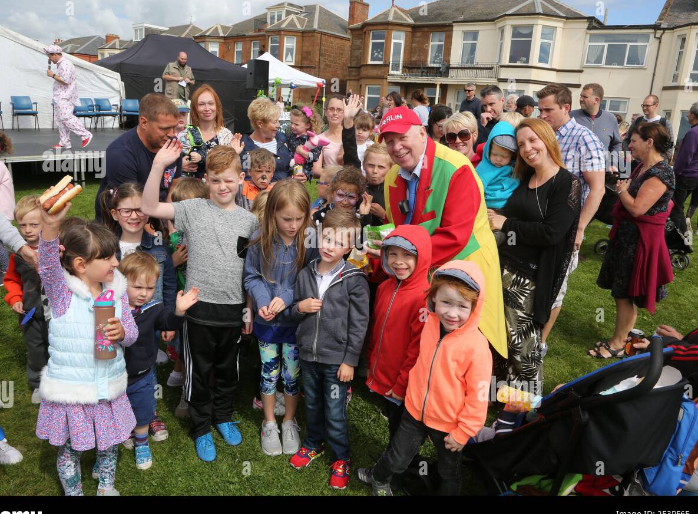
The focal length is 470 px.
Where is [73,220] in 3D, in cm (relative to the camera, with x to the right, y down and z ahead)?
(-169, -23, 287)

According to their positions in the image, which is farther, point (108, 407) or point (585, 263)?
point (585, 263)

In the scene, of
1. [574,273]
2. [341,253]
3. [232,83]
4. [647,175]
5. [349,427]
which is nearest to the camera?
[341,253]

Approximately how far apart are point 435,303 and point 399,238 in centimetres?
44

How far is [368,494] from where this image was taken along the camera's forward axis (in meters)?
3.08

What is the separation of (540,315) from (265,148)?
3098 mm

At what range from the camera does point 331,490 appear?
122 inches

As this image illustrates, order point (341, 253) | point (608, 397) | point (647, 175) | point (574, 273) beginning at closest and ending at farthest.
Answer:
point (608, 397) → point (341, 253) → point (647, 175) → point (574, 273)

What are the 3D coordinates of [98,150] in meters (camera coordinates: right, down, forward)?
(-6.39, -2.71, 11.95)

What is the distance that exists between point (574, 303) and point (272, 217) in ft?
16.8

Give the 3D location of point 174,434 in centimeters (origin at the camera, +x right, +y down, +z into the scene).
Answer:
(-134, 136, 356)

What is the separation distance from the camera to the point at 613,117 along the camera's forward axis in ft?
24.9

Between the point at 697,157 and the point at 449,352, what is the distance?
29.2ft

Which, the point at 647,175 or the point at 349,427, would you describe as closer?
the point at 349,427

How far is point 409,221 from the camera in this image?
3.34 meters

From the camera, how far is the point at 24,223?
376 cm

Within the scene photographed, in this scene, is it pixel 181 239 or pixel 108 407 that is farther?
pixel 181 239

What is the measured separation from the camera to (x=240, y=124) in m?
11.1

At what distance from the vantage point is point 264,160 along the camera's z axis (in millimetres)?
4123

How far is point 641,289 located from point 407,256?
3.20 metres

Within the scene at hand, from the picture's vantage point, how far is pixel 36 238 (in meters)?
3.82

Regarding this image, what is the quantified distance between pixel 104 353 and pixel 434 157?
90.0 inches

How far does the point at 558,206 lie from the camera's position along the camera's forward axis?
343 centimetres
